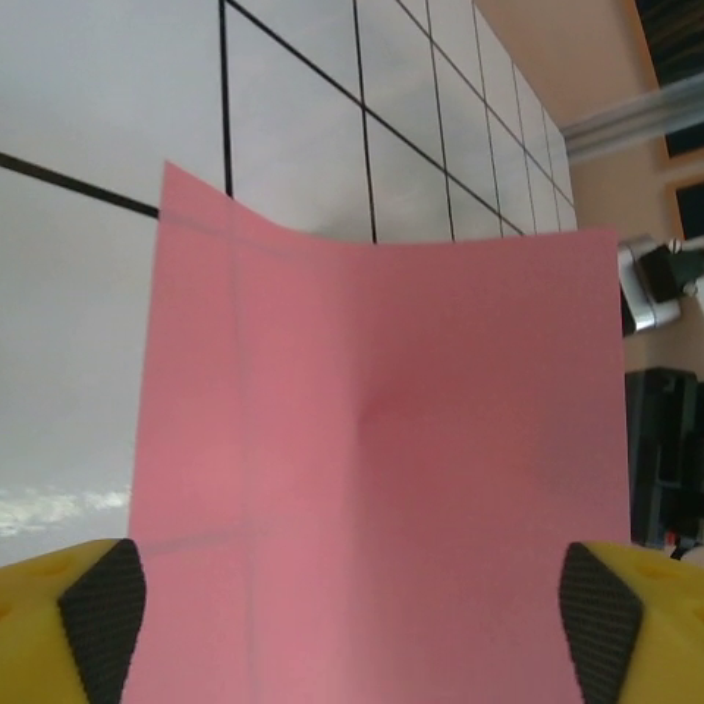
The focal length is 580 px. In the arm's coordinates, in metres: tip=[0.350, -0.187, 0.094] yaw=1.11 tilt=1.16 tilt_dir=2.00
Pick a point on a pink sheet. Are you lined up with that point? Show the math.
Pink sheet: pixel (383, 436)
Where the gripper would land, going straight down: (61, 560)
Gap right in the image: about 0.120 m
Gap up in the image: about 0.048 m
Image right, in the arm's axes = (cos(yaw), sin(yaw)) = (cos(1.11), sin(1.11)) = (0.445, 0.896)
Image up, in the arm's axes = (-sin(yaw), cos(yaw)) = (-0.896, 0.445)
Move = gap right * image right + gap up * image up = 0.120 * (0.445, 0.896) + 0.048 * (-0.896, 0.445) = (0.010, 0.129) m
New position = tip + move = (0.350, -0.187) + (0.010, 0.129) = (0.360, -0.058) m
Length of the move = sqrt(0.010^2 + 0.129^2) = 0.129 m
Lined up (within 0.02 m)? 0.129 >= 0.02, so no
